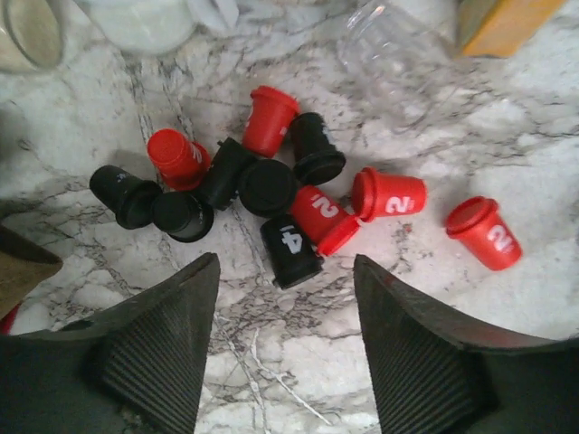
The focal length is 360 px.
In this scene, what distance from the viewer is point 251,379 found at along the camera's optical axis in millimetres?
238

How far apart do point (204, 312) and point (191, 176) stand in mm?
136

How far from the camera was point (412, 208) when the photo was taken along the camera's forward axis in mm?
231

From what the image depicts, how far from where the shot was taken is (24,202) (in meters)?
0.258

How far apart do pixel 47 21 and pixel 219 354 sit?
0.270 meters

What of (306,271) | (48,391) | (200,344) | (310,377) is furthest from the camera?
(310,377)

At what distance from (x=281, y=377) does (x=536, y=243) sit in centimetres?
20.1

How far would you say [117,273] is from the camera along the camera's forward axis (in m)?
0.249

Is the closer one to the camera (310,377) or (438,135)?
(310,377)

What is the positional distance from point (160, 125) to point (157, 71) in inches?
1.72

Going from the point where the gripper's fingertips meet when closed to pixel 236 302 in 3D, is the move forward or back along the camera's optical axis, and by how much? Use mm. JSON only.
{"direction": "forward", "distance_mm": 95}

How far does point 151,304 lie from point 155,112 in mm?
213

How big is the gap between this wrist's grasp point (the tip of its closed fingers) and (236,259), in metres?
0.105

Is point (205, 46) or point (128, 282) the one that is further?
point (205, 46)

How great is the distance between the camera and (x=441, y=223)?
25.0 cm

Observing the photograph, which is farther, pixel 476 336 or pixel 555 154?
pixel 555 154

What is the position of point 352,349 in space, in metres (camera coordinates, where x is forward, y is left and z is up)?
(0.239, -0.043, -0.089)

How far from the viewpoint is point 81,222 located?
25.5cm

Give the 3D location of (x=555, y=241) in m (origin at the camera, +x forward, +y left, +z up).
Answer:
(0.247, -0.188, -0.017)

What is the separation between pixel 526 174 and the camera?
0.834 ft

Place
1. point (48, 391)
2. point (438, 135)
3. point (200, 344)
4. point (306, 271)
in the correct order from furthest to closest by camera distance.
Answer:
point (438, 135) > point (306, 271) > point (200, 344) > point (48, 391)

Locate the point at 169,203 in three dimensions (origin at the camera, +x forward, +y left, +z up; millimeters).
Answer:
(214, 72, 9)

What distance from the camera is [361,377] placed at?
236 mm

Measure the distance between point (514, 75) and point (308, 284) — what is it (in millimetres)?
220

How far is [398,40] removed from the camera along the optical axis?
27.1 centimetres

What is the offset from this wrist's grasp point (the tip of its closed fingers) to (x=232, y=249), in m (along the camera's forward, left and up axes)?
(0.100, 0.033, -0.004)

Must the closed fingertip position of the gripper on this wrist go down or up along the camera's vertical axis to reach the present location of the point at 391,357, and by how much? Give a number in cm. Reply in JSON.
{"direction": "down", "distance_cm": 1.9}
